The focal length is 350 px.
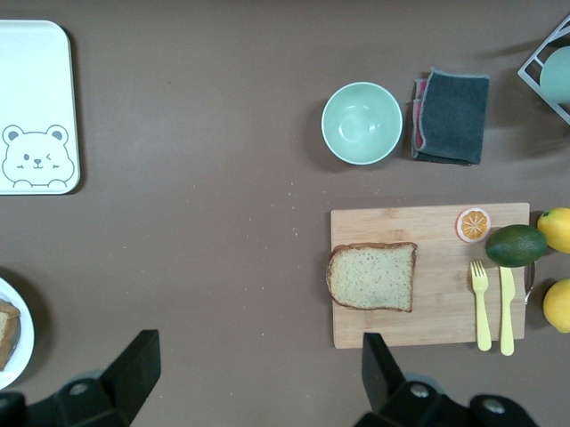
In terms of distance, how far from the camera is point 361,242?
568mm

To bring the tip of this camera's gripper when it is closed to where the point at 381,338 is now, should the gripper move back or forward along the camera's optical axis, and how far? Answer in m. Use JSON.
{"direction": "back", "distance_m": 0.027}

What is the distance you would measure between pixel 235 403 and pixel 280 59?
1.954 ft

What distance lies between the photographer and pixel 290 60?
1.798 ft

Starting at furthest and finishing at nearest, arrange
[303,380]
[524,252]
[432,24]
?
[303,380] > [432,24] > [524,252]

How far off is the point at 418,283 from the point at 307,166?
0.269 m

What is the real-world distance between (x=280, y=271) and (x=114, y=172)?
0.322 metres

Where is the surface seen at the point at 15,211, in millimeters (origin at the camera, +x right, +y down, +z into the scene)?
(-453, -6, 569)

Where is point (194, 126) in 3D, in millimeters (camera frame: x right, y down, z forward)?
(-150, -143, 557)

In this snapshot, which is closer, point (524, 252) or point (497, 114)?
point (524, 252)

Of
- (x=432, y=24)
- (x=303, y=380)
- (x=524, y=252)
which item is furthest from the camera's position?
(x=303, y=380)

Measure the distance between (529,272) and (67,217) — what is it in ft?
2.590

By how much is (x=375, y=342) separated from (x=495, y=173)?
0.551 metres

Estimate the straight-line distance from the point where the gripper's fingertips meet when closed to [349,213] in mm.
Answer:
419

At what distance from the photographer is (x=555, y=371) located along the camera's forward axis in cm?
61.1

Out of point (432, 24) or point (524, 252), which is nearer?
point (524, 252)

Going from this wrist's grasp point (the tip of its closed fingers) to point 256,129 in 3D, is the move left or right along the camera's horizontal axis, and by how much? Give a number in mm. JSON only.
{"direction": "left", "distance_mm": 38}

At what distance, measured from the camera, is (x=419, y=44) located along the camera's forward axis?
1.796ft

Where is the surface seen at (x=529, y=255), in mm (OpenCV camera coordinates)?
(362, 61, 511)

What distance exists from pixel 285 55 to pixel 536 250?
19.14 inches

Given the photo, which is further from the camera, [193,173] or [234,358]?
[234,358]

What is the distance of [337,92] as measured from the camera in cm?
50.7

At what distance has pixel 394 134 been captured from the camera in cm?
51.5

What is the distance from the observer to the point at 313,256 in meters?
0.585

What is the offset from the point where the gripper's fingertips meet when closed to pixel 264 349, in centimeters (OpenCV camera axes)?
(-2.8, 17.5, 43.8)

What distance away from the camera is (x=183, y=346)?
23.58 inches

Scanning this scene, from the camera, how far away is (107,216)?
0.572 m
